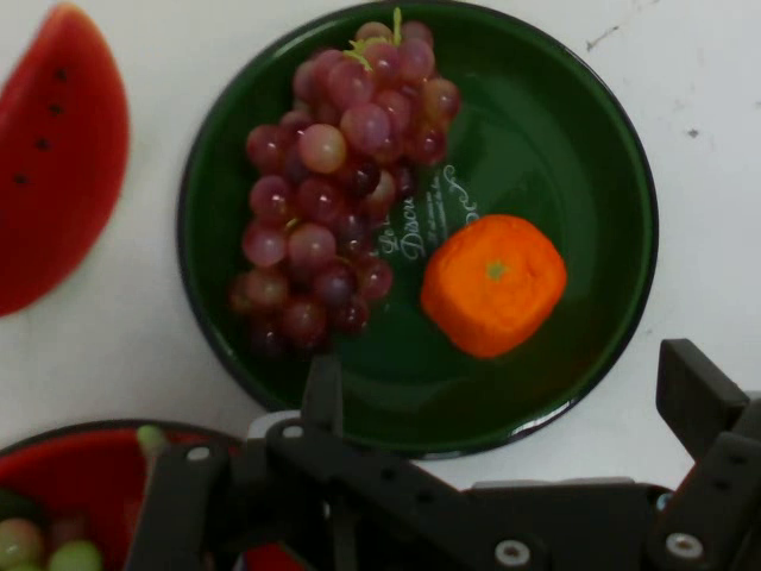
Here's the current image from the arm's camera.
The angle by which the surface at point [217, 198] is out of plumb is 34 deg.
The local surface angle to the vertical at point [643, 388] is 90 deg.
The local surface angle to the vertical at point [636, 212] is 35 deg.
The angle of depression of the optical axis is 76 deg.
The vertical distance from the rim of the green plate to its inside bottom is 3cm.
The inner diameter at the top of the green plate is 21cm.
